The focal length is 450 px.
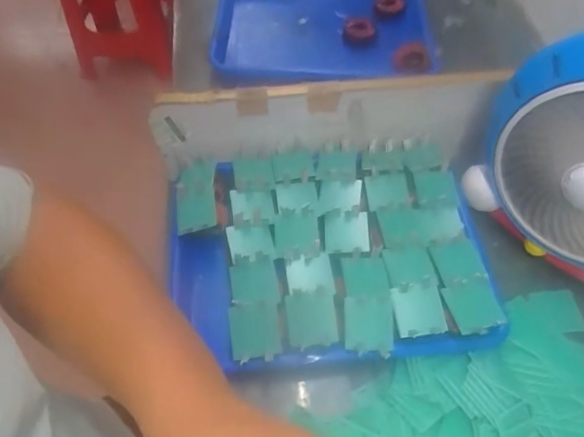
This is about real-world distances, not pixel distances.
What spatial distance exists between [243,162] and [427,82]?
222mm

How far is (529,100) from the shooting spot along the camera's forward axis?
42.7cm

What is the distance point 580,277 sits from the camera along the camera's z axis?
0.482m

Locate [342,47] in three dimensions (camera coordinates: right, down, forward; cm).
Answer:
(8.6, -29.0, 77.1)

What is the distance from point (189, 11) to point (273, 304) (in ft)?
2.287

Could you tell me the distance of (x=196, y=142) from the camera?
52.2 cm

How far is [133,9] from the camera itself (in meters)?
1.689

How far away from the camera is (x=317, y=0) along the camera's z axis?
0.834 m

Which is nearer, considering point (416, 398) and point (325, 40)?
point (416, 398)

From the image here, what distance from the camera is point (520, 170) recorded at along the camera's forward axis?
18.56 inches

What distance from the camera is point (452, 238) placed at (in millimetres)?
465

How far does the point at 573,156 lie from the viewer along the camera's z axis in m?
0.422

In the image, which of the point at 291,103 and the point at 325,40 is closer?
the point at 291,103

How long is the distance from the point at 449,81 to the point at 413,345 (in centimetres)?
29.0

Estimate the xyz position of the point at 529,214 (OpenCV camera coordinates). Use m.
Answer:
(0.258, -0.005, 0.493)

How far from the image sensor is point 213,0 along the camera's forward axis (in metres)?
0.826

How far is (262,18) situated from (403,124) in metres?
0.395

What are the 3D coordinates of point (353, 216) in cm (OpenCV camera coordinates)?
(6.6, -0.2, 48.7)

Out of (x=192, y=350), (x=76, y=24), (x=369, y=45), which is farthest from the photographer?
(x=76, y=24)

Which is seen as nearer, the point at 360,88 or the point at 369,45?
the point at 360,88

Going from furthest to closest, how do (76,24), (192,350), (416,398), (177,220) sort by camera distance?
(76,24), (177,220), (416,398), (192,350)

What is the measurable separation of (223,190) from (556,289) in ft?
1.253

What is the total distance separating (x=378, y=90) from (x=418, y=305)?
23.2 centimetres
